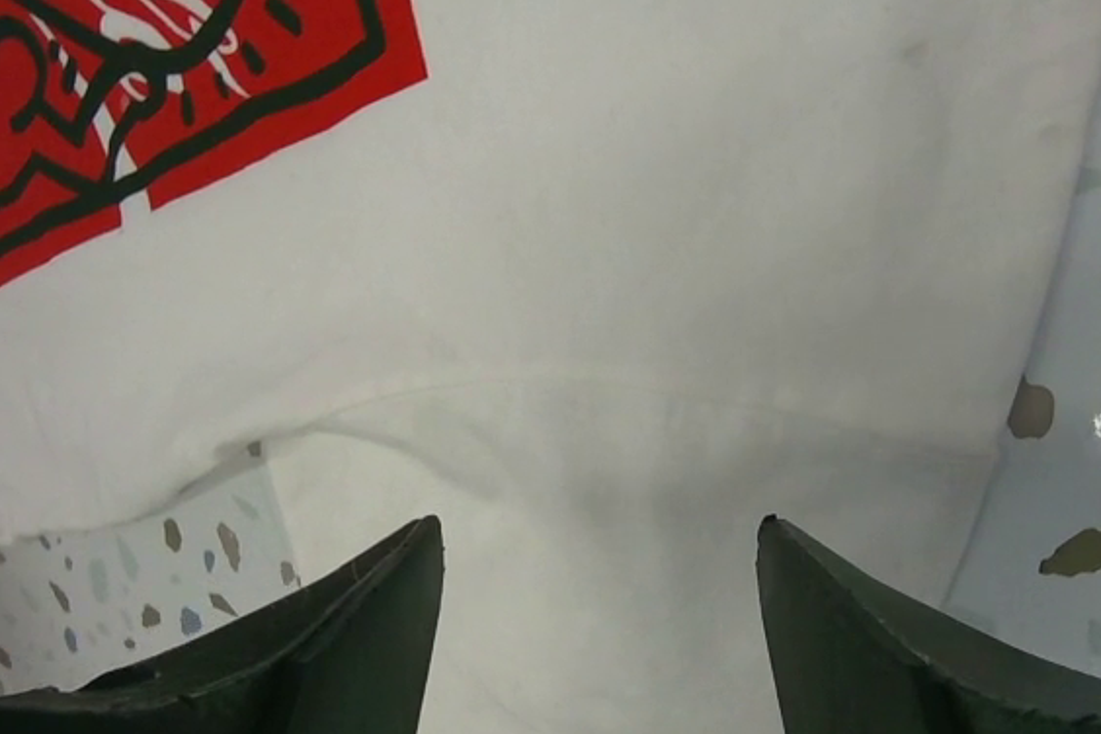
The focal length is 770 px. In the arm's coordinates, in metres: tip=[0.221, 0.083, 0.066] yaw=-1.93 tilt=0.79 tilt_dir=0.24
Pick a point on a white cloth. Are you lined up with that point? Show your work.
White cloth: at (688, 264)
Where the gripper would land, going straight down: (708, 464)
Error right in the picture ≈ -0.007 m
Error up in the picture ≈ 0.050 m
Picture right, in the arm's axes = (cos(yaw), sin(yaw)) = (cos(-1.93), sin(-1.93)) = (-0.352, -0.936)
Picture up, in the arm's axes = (-sin(yaw), cos(yaw)) = (0.936, -0.352)
Move = error right × picture right + error up × picture up = -0.007 × (-0.352, -0.936) + 0.050 × (0.936, -0.352) = (0.049, -0.011) m
Target = tip + move = (0.221, 0.083) + (0.049, -0.011) = (0.270, 0.072) m
Length of the move = √(0.049² + (-0.011)²) = 0.050 m
Lined up (within 0.02 m)? 0.050 ≥ 0.02, so no
